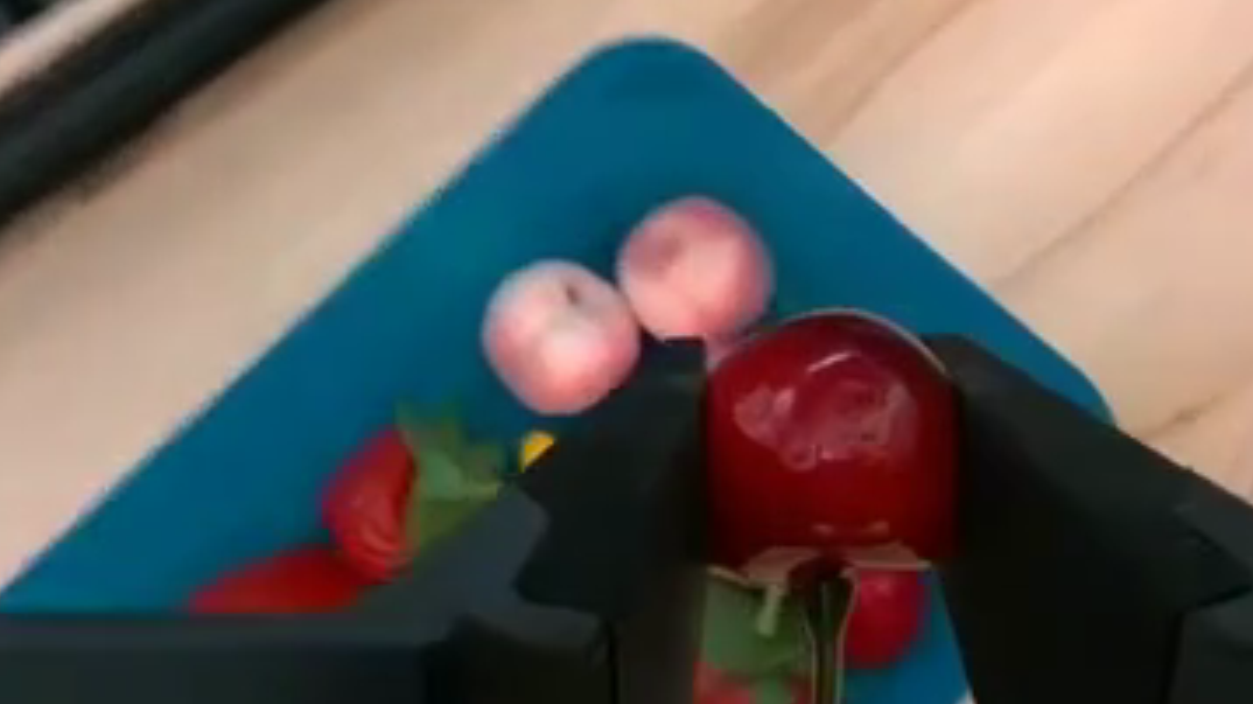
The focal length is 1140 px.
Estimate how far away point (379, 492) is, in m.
0.223
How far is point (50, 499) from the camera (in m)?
0.251
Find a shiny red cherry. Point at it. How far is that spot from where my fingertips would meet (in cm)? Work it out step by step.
Where the fingertips would meet: pixel (808, 388), depth ≈ 11.0 cm
Shiny red cherry: pixel (827, 408), depth ≈ 8.9 cm
Ahead = object depth - fingertip depth = 8.9 - 11.0 = -2.1 cm
Right of the fingertips ≈ 0.0 cm
Down from the fingertips ≈ -0.2 cm
Straight-line distance = sqrt(ahead^2 + right^2 + down^2) = sqrt((-2.1)^2 + 0.0^2 + (-0.2)^2) = 2.1 cm
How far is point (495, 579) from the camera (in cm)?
6.2
